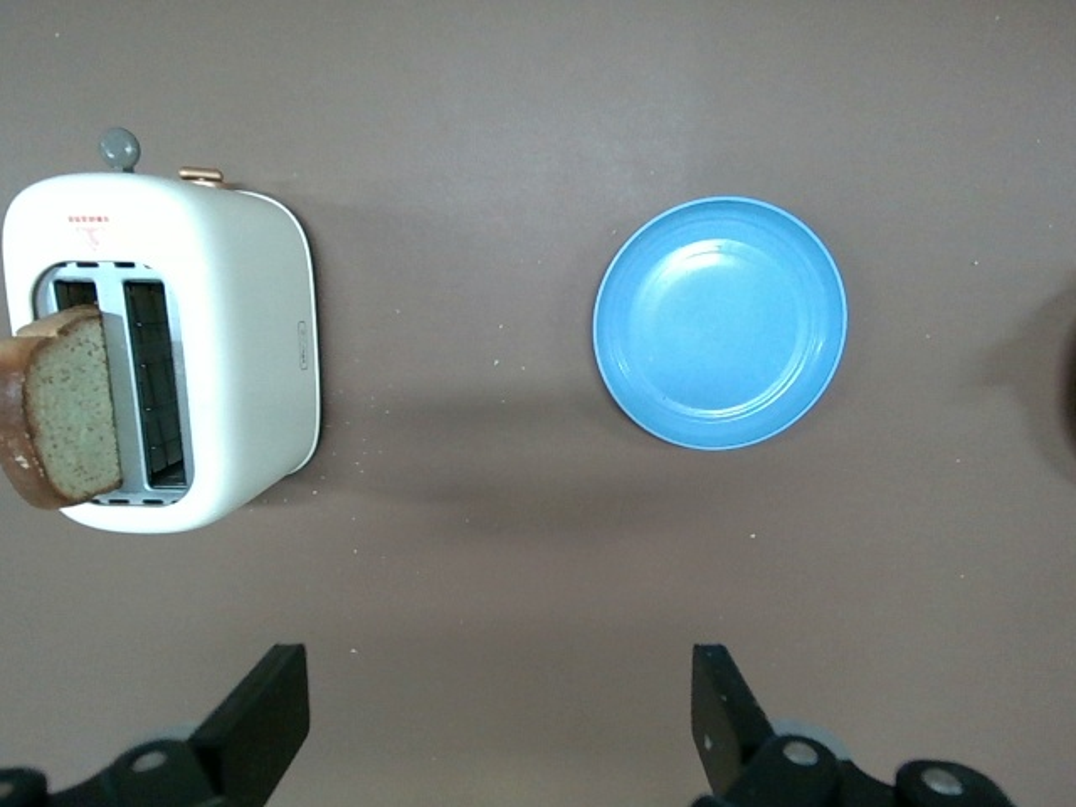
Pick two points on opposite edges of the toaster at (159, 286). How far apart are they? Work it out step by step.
Real size ≈ 23.3 cm
Opposite edges: (121, 145), (223, 514)
Size in pixels = √((223 - 121)² + (514 - 145)²) = 383 px
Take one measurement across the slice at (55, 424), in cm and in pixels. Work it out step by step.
Real size ≈ 10.4 cm
Opposite edges: (42, 317), (65, 504)
Size in pixels = √((65 - 42)² + (504 - 317)²) = 188 px
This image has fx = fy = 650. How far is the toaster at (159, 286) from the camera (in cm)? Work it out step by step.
Distance = focal length · real size / size in pixels = 650 · 23.3 / 383 = 39.5 cm
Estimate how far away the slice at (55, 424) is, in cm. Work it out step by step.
Distance = focal length · real size / size in pixels = 650 · 10.4 / 188 = 36.0 cm
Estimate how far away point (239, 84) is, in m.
0.506
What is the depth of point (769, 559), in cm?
57.8
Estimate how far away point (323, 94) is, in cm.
50.6
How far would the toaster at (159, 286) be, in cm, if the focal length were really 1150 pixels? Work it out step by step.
Distance = focal length · real size / size in pixels = 1150 · 23.3 / 383 = 70.0 cm
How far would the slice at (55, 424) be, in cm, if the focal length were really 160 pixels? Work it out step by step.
Distance = focal length · real size / size in pixels = 160 · 10.4 / 188 = 8.9 cm
